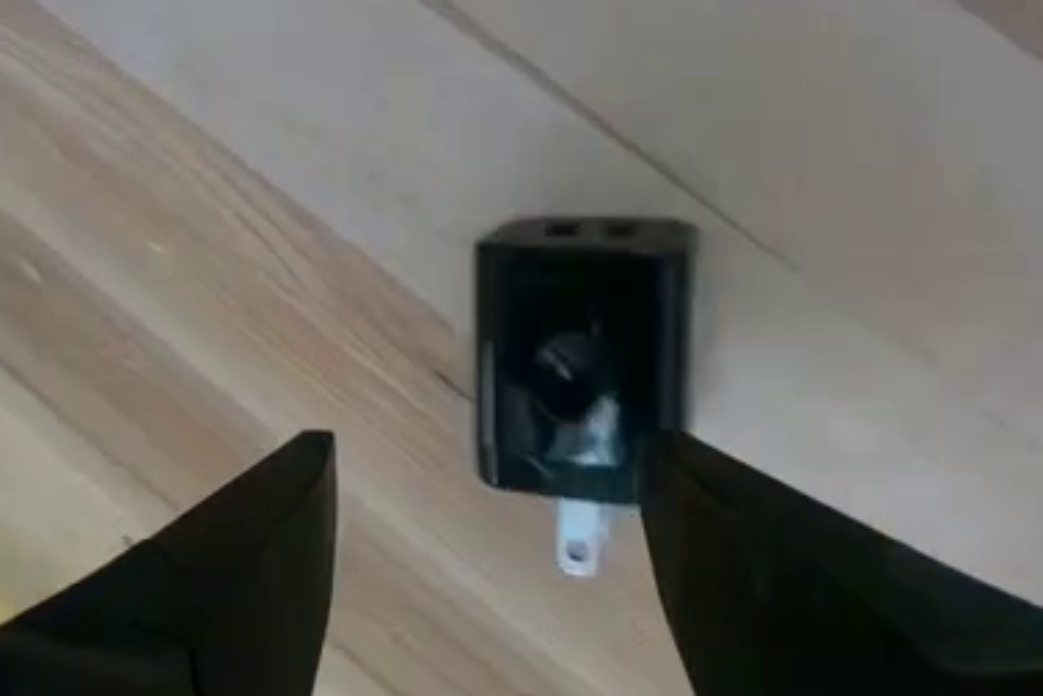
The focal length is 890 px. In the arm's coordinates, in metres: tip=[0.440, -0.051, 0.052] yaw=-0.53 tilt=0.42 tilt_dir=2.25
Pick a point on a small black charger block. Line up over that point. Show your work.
Small black charger block: at (584, 279)
Going straight down, the gripper lands at: (545, 418)
Offset right in the picture ≈ 0.005 m
Offset up in the picture ≈ 0.021 m
Picture right, in the arm's axes = (cos(yaw), sin(yaw)) = (cos(-0.53), sin(-0.53)) = (0.863, -0.506)
Picture up, in the arm's axes = (-sin(yaw), cos(yaw)) = (0.506, 0.863)
Move = offset right · picture right + offset up · picture up = 0.005 · (0.863, -0.506) + 0.021 · (0.506, 0.863) = (0.015, 0.016) m
Goal = tip + move = (0.440, -0.051) + (0.015, 0.016) = (0.455, -0.035) m
Length of the move = √(0.015² + 0.016²) = 0.022 m
Already lined up (within 0.02 m)? 0.022 ≥ 0.02, so no
